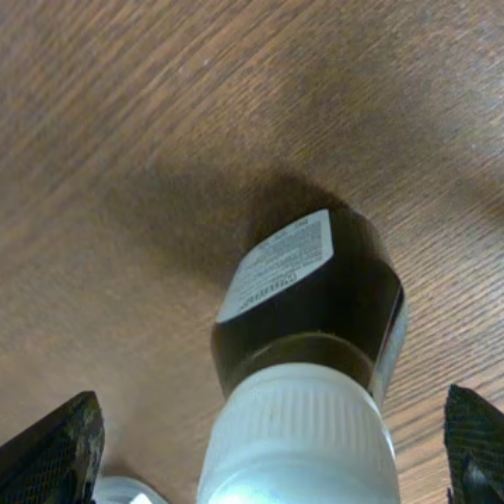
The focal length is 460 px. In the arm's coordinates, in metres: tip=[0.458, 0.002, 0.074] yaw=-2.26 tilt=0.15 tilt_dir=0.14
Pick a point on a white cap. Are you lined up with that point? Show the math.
White cap: pixel (298, 448)
Going straight down, the gripper lands at: (282, 274)
Error right in the image ≈ 0.009 m
Error up in the image ≈ 0.018 m (measured in the arm's xy plane; from this camera angle, the point appears below the landing spot)
Image right, in the arm's axes = (cos(yaw), sin(yaw)) = (cos(-2.26), sin(-2.26)) = (-0.636, -0.772)
Image up, in the arm's axes = (-sin(yaw), cos(yaw)) = (0.772, -0.636)
Move = error right * image right + error up * image up = 0.009 * (-0.636, -0.772) + 0.018 * (0.772, -0.636) = (0.008, -0.018) m
New position = tip + move = (0.458, 0.002) + (0.008, -0.018) = (0.466, -0.016) m
Length of the move = sqrt(0.008^2 + (-0.018)^2) = 0.01970 m
Lined up (within 0.02 m)? 0.01970 < 0.02, so yes
